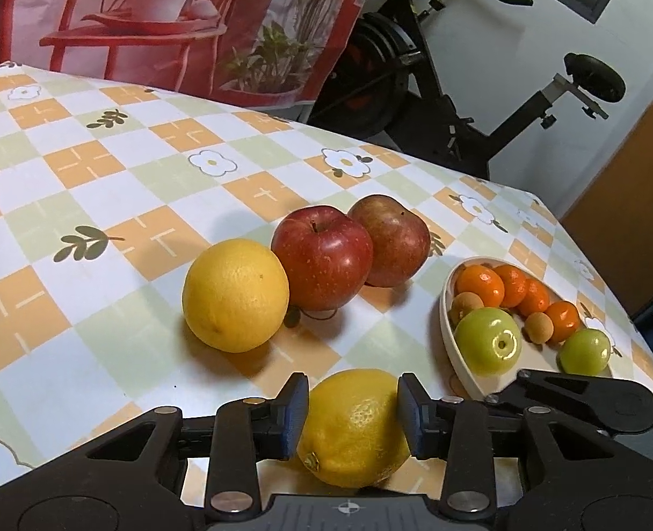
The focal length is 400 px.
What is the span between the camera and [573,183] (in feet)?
4.151

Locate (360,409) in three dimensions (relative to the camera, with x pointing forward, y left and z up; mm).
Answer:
(141, -12, -53)

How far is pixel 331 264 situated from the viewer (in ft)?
0.720

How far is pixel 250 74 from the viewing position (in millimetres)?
1011

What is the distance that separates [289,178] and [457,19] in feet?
4.483

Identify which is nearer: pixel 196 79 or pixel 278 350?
pixel 278 350

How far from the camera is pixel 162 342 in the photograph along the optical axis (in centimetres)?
20.0

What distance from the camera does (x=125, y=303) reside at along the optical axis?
0.207m

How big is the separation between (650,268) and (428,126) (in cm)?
81.3

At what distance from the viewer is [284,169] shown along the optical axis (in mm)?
373

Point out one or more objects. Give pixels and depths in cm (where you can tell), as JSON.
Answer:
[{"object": "exercise bike", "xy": [449, 129]}, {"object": "white dish", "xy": [452, 339], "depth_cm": 24.8}, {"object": "yellow lemon", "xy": [355, 431], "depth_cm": 13.7}]

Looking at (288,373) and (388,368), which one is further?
(388,368)

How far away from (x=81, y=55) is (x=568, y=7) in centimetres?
149.2

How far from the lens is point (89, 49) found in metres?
0.595

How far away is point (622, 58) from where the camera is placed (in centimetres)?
97.3

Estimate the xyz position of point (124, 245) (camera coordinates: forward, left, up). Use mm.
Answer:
(235, 129, 14)

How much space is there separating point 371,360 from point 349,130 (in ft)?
4.238

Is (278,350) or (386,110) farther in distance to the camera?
(386,110)
